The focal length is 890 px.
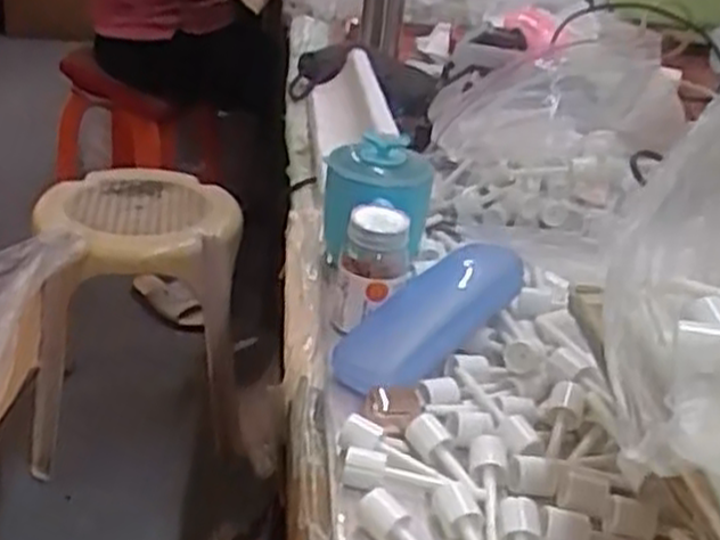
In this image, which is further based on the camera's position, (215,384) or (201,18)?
(201,18)

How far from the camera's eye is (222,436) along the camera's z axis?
66.17 inches

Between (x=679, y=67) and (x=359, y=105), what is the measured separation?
0.798 m

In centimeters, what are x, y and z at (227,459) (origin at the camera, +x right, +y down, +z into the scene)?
(-24.9, 35.6, 166.2)

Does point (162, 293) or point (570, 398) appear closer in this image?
point (570, 398)

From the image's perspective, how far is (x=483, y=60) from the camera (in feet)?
4.032

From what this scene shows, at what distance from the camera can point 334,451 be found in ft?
1.629

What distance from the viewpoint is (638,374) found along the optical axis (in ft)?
1.292

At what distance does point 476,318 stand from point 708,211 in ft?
0.665

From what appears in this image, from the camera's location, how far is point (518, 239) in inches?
24.15

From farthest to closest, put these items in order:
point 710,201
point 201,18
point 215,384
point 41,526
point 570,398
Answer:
point 201,18, point 215,384, point 41,526, point 570,398, point 710,201

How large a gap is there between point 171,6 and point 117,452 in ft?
3.462

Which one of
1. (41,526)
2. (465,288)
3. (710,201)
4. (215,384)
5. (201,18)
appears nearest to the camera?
(710,201)

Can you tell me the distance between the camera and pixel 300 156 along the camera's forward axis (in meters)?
1.072

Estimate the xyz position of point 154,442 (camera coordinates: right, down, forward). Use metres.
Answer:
(-0.413, 0.347, 1.773)

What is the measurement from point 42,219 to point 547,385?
43.51 inches

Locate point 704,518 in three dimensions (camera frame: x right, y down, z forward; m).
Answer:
(0.125, 0.091, 0.331)

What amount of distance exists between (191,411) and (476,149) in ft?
3.824

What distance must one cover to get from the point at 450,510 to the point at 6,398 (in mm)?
755

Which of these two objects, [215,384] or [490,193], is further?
[215,384]

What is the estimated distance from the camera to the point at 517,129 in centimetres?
74.1

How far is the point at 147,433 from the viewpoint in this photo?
1817mm

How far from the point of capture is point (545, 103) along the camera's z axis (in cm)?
76.8
